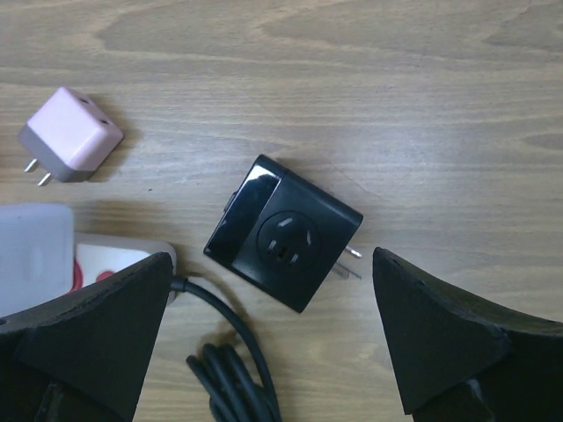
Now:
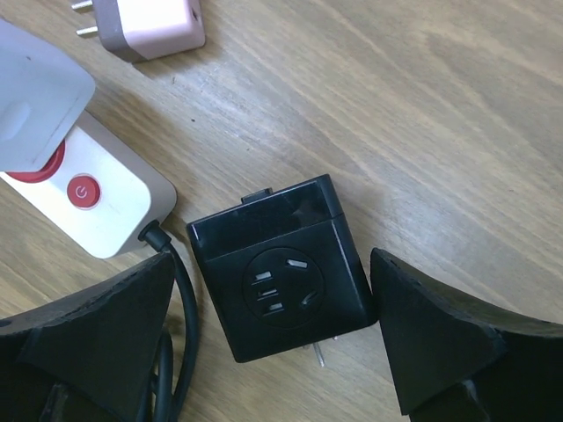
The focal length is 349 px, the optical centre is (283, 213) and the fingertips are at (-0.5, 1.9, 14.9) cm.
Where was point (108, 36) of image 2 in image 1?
[59, 173]
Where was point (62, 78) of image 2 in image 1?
[48, 217]
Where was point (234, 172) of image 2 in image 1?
[200, 205]
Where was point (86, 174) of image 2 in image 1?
[103, 270]
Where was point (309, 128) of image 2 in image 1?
[228, 142]
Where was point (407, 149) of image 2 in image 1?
[302, 109]
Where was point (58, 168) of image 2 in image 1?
[83, 278]
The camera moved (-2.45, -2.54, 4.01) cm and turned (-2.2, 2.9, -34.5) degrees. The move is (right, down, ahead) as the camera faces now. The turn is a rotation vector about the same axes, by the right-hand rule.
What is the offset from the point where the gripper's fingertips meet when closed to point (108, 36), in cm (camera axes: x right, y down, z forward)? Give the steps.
In image 1: (59, 173)
Lens distortion: small
With the camera's turn undone = (59, 173) rotated by (2.2, -2.9, 34.5) degrees = (101, 28)
Parallax in y = 28 - 36 = -8 px, too small to triangulate
Depth by eye: about 15.9 cm
Right of the camera: about -8.1 cm
Down from the camera: about -8.2 cm
From the fingertips = (right, down, depth) - fingertips = (-8.1, -8.2, 15.9) - (-0.5, 1.9, 14.9) = (-7.6, -10.1, 1.0) cm
Between the fingers? no
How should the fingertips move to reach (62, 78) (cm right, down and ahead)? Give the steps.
In image 1: (48, 217)
Lens distortion: small
With the camera's turn undone = (48, 217) rotated by (2.2, -2.9, 34.5) degrees = (66, 59)
Parallax in y = 59 - 78 = -19 px
Pixels from centre = 59 - 213 = -154 px
Depth = (focal length * move down - pixels from centre * move ahead) / parallax = (349 * (-2.54) - (-154) * 4.01) / (-19) = (-886.46 - (-617.54)) / (-19) = -268.92 / (-19) = 14.2 cm
Right of the camera = (x - centre x) * depth / focal length = (62 - 283) * 14.2 / 349 = -9.0 cm
Down from the camera = (y - centre y) * depth / focal length = (78 - 213) * 14.2 / 349 = -5.5 cm
From the fingertips = (right, down, depth) - fingertips = (-9.0, -5.5, 14.2) - (-0.5, 1.9, 14.9) = (-8.5, -7.4, -0.7) cm
Between the fingers? no
